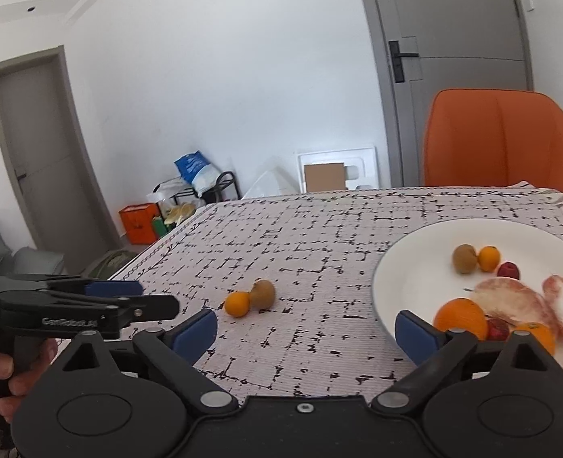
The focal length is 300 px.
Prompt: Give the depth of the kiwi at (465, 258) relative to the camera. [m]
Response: 0.24

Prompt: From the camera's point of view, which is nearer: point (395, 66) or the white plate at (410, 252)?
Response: white plate at (410, 252)

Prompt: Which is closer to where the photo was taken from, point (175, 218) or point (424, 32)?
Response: point (424, 32)

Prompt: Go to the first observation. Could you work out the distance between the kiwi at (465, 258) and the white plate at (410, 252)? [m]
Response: 0.05

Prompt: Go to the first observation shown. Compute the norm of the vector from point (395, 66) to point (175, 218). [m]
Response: 1.74

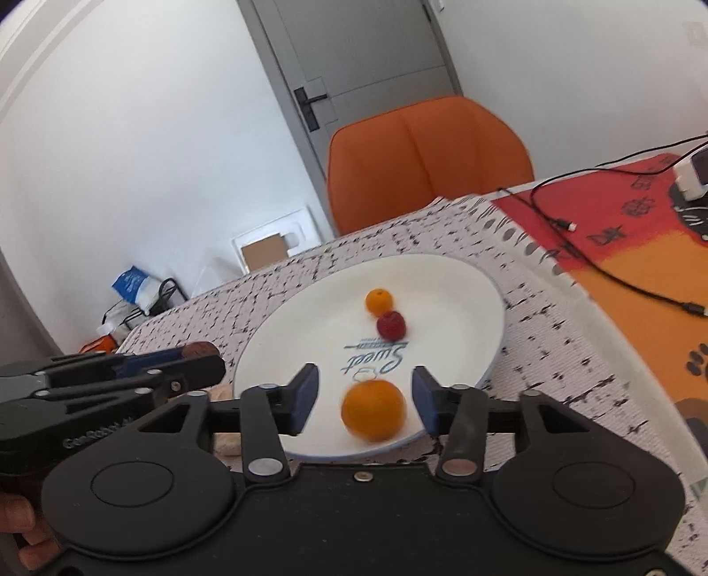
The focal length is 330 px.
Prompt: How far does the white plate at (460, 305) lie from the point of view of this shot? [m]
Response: 0.25

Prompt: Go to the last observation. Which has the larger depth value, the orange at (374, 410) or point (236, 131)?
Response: point (236, 131)

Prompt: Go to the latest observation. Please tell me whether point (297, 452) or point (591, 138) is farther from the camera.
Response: point (591, 138)

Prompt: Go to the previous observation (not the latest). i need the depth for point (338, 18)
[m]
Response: 1.33

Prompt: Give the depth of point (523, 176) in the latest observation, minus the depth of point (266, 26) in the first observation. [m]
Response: -0.83

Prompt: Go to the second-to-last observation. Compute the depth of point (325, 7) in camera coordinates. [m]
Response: 1.32

